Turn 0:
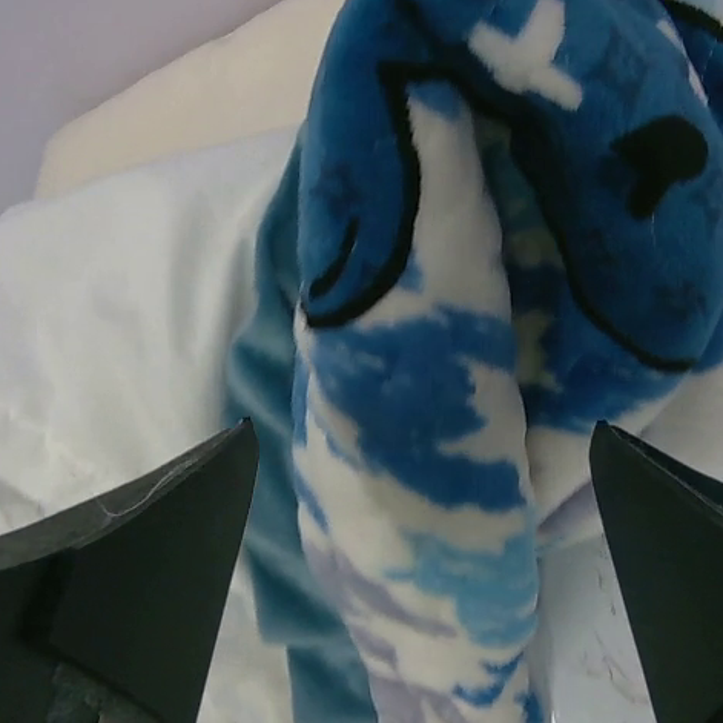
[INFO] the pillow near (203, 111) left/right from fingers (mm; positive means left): 127
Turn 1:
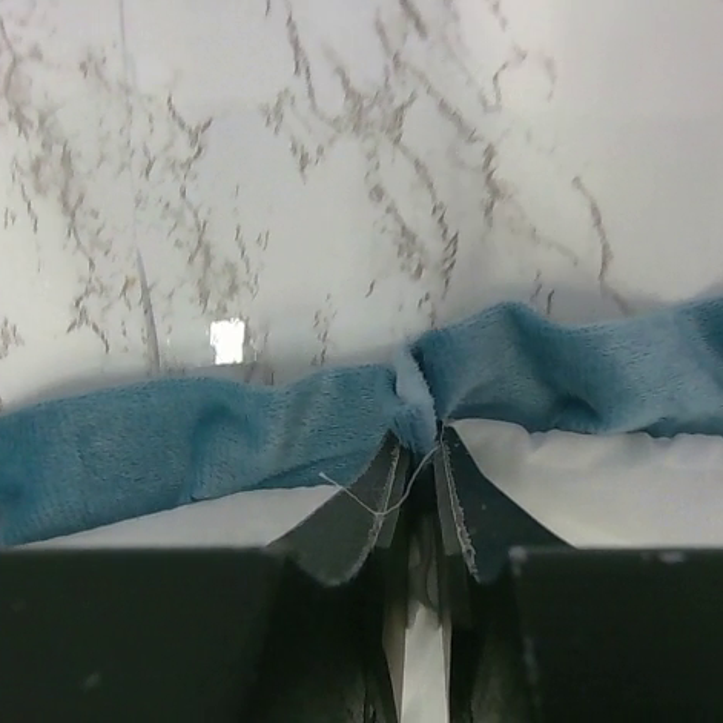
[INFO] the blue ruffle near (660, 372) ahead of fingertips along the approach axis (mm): 10
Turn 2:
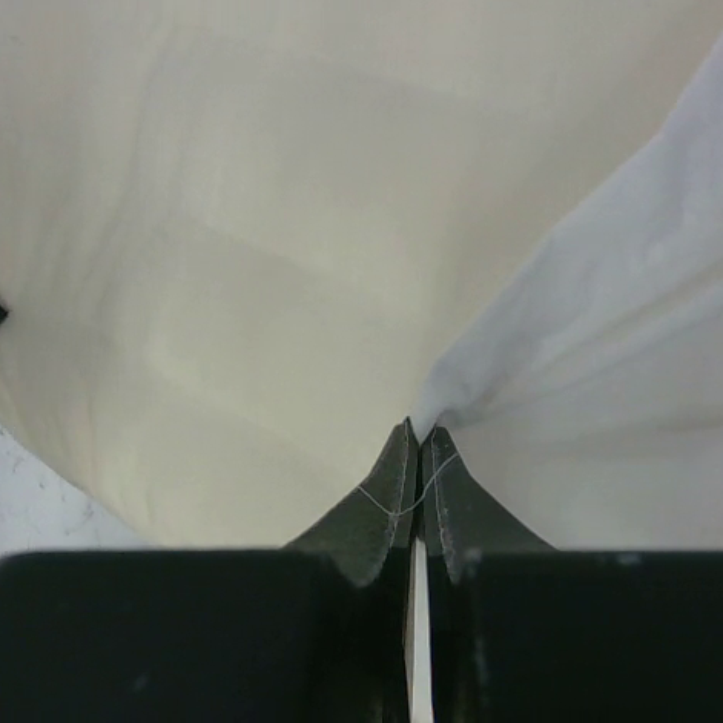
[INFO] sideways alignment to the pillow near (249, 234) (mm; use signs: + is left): 63
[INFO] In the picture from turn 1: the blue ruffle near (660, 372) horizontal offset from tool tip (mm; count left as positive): -58
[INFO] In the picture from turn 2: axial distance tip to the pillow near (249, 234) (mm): 96
